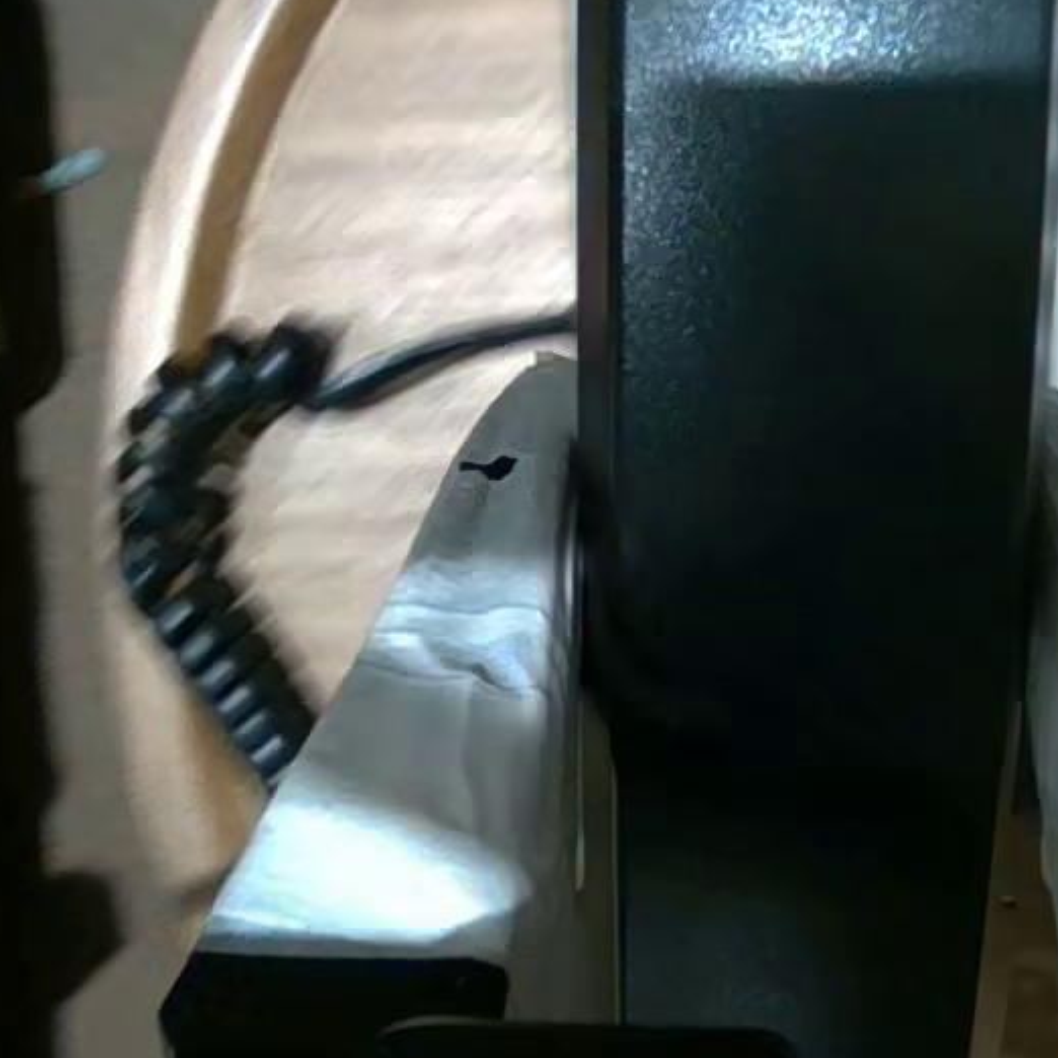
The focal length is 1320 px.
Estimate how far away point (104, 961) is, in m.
0.88
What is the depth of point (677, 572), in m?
0.12
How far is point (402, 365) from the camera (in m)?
0.23
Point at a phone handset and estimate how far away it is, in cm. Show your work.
Position in the image: (819, 335)
Endpoints: (578, 435), (1036, 435)
Apparent size = 1036 - 578 = 458 px
Actual size ≈ 4.0 cm
Distance from the camera = focal length × actual size / apparent size = 1320 × 4.0 / 458 = 11.5 cm
